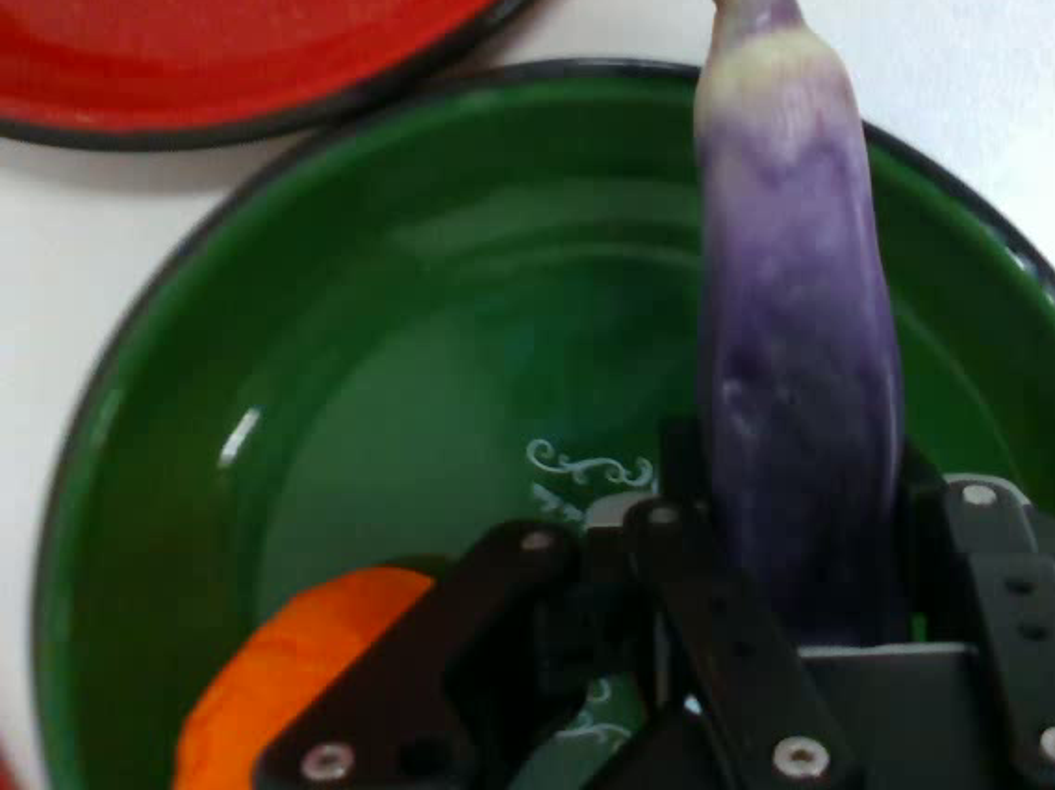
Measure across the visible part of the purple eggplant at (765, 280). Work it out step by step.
Actual size: about 2.5 cm
Opposite edges: (702, 283), (882, 276)
Size in pixels = sqrt((882 - 702)^2 + (283 - 276)^2) = 180 px
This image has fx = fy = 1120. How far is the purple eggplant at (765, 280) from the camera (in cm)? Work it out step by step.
Depth = focal length * actual size / size in pixels = 1120 * 2.5 / 180 = 15.6 cm
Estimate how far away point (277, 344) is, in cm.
24.1
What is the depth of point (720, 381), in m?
0.161
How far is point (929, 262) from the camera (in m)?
0.217
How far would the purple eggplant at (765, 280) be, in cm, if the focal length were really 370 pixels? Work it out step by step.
Depth = focal length * actual size / size in pixels = 370 * 2.5 / 180 = 5.1 cm
